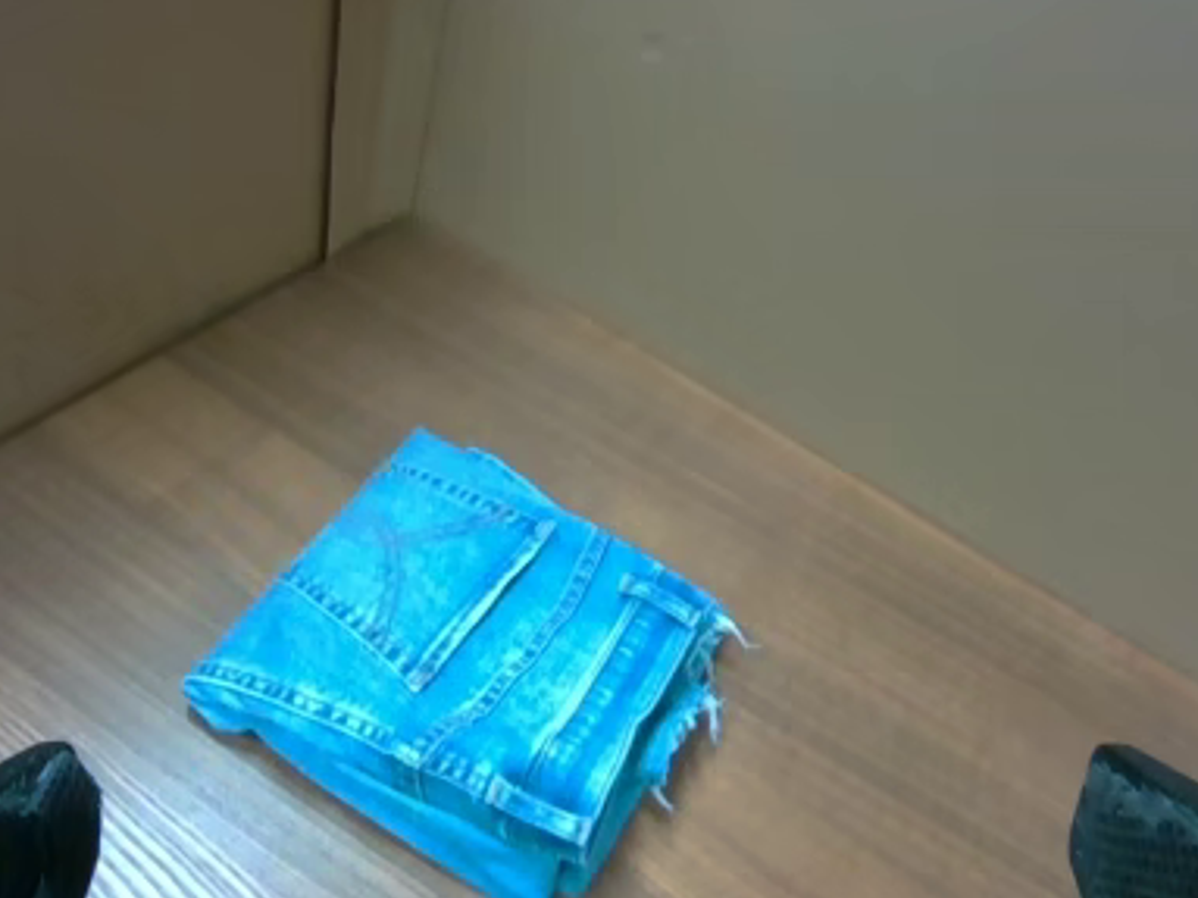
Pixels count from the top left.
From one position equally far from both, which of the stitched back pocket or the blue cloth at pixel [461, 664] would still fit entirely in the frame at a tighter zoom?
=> the stitched back pocket
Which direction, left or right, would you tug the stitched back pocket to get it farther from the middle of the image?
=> left
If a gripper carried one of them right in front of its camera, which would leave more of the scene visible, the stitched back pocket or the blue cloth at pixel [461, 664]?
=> the stitched back pocket
